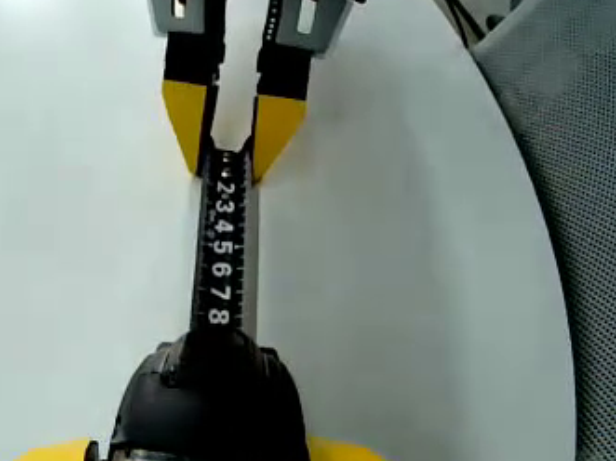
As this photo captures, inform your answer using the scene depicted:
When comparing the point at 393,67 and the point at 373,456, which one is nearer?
the point at 373,456

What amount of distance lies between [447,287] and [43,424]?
199 mm

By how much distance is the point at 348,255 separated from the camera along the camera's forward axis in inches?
7.44

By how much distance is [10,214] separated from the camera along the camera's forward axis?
0.159m

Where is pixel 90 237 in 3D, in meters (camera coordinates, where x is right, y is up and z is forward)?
(-0.100, -0.002, 0.164)

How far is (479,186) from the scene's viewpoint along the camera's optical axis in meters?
0.234

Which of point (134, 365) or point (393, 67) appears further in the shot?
point (393, 67)

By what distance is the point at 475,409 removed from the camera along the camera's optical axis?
0.167m

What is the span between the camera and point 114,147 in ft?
0.624

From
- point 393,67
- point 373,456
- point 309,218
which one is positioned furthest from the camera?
point 393,67

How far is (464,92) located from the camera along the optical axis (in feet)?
0.924

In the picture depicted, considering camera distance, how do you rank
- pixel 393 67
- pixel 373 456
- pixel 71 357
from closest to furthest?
pixel 373 456
pixel 71 357
pixel 393 67

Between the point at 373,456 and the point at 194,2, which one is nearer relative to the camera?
the point at 373,456

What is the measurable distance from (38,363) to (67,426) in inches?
1.21

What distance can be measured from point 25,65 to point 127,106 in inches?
4.07

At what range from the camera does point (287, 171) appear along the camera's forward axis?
20.4cm

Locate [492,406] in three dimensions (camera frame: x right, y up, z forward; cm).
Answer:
(9.7, -8.4, 16.9)

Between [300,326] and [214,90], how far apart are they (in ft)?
0.368

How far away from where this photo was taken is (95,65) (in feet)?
0.719

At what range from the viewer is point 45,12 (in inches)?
9.70

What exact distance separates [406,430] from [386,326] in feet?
0.160

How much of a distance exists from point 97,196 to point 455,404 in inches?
7.93

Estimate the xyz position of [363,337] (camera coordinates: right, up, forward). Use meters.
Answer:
(0.026, -0.047, 0.171)
